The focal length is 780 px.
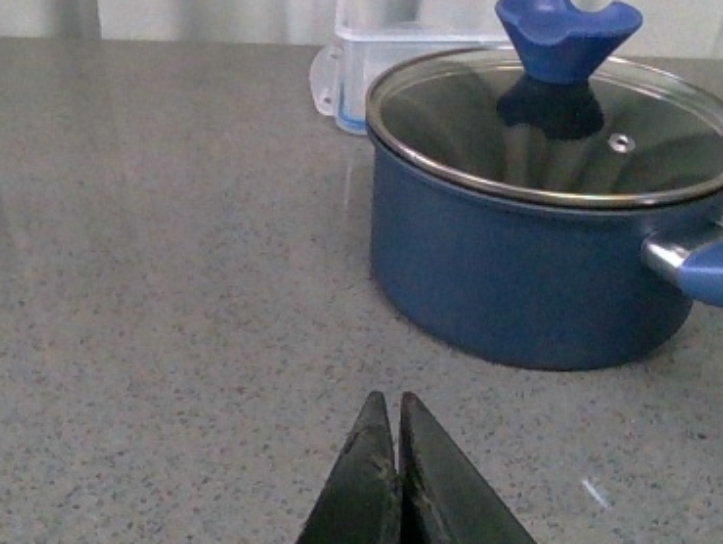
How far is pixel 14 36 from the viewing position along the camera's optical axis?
2.389 feet

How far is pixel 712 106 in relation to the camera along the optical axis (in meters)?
0.371

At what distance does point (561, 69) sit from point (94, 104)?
39.2 centimetres

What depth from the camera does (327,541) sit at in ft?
0.240

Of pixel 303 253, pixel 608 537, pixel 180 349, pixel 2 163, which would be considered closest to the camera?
pixel 608 537

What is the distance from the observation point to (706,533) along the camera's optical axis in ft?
0.929

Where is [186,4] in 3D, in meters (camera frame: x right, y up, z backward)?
(-0.166, 0.254, -0.719)

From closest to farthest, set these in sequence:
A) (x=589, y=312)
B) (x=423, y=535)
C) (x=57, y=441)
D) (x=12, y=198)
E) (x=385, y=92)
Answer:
(x=423, y=535), (x=57, y=441), (x=589, y=312), (x=385, y=92), (x=12, y=198)

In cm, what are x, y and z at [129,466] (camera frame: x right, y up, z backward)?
(-8.8, -7.4, -29.3)

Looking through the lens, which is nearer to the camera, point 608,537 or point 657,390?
point 608,537

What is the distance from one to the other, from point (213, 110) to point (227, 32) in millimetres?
192

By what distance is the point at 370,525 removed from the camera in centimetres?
7.6

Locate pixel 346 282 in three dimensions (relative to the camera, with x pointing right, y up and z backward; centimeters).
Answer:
(-0.8, -0.5, -40.1)

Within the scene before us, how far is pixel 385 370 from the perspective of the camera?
34.6 cm

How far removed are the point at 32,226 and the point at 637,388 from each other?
1.085 feet

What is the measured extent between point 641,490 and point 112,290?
255mm

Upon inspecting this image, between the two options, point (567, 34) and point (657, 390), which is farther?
point (657, 390)

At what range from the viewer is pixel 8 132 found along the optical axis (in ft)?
1.789

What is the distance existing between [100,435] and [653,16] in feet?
2.052

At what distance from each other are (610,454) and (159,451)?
0.175 meters

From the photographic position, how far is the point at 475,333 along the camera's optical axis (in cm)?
34.6

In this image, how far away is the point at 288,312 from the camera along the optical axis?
37.8 cm
